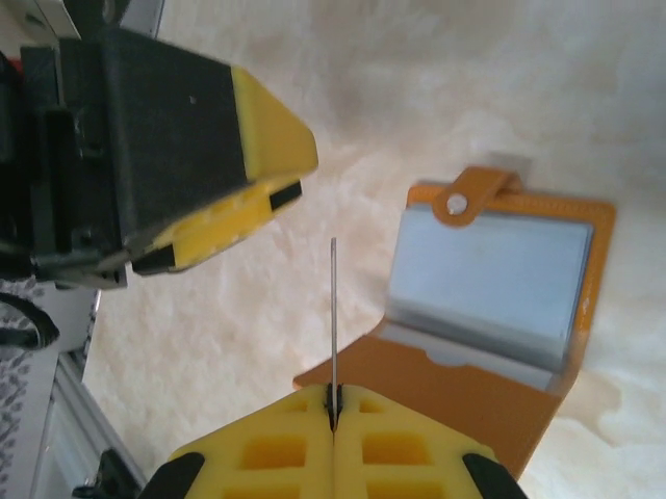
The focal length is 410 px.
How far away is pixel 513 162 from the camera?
0.209 metres

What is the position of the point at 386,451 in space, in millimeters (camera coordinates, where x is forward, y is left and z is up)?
(71, -9, -34)

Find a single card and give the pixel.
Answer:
(333, 301)

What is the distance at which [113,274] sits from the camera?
146mm

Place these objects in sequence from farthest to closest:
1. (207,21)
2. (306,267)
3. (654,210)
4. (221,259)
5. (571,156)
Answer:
1. (207,21)
2. (221,259)
3. (306,267)
4. (571,156)
5. (654,210)

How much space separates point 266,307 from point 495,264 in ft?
0.585

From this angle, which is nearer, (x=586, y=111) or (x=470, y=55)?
(x=586, y=111)

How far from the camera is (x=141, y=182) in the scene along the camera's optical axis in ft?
0.341

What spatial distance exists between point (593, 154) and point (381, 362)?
0.456 feet

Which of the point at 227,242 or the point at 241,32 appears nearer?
the point at 227,242

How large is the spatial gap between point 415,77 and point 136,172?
0.198 meters

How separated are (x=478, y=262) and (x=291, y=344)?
0.489 ft

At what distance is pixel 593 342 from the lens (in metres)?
0.180

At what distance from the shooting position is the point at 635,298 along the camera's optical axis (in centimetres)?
17.2

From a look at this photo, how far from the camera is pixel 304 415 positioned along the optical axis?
0.076 m

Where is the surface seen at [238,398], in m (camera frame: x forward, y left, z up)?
(0.334, 0.077, -0.118)

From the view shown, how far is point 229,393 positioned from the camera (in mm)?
342

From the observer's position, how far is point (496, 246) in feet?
0.691
